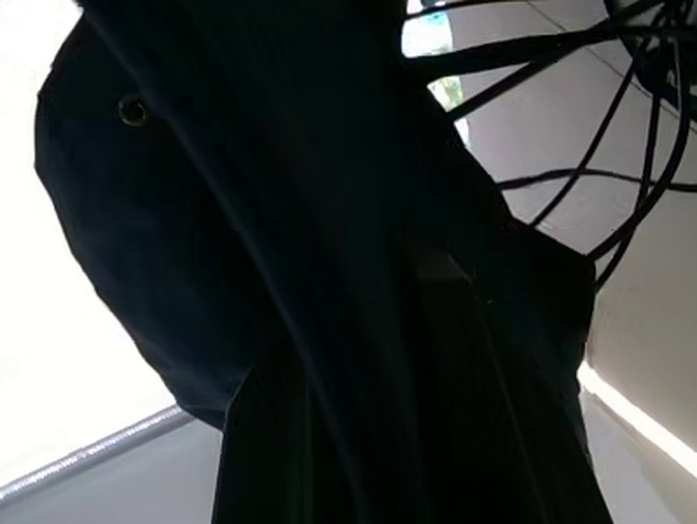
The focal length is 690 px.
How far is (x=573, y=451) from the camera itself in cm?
6.9

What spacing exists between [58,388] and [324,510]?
0.931 m

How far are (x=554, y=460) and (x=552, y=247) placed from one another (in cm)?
11.1

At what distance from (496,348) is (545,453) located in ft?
0.040

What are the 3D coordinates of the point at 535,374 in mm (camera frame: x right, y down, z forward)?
(20, 12, 75)

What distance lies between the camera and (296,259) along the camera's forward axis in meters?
0.064

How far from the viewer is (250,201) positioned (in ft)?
0.204

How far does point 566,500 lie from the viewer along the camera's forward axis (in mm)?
65

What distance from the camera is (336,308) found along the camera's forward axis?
0.066 meters

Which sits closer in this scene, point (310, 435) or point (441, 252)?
point (310, 435)

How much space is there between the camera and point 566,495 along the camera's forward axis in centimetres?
6.5

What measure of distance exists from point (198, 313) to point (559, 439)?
56mm

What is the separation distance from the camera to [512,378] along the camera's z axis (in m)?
0.073

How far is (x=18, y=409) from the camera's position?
89.4 centimetres

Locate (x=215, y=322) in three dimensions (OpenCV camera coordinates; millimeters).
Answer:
(-19, 9, 101)
